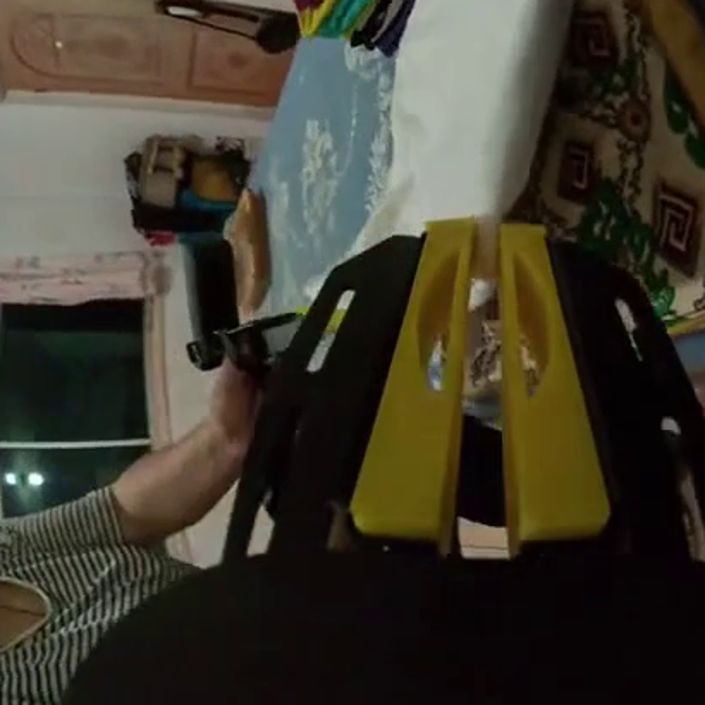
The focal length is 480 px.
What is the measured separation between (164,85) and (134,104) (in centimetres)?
39.2

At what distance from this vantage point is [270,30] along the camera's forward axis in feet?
12.109

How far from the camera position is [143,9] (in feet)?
11.263

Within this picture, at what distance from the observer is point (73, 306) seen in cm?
545.8

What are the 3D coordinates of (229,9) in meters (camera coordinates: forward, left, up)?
(3.518, 1.257, 2.857)

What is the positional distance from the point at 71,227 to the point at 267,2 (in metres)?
3.577

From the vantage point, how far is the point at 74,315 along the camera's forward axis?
214.58 inches

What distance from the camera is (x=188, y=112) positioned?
15.378 feet

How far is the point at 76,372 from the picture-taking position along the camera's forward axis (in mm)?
5355

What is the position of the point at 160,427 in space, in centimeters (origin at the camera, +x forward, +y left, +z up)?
(534.6, 214.3, -87.8)

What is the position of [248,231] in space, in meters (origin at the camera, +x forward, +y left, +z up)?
(2.510, 0.566, 0.614)

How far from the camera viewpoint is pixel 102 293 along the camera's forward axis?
211.00 inches

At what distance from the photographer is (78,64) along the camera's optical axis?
386.7 centimetres

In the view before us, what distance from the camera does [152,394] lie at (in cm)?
549.2
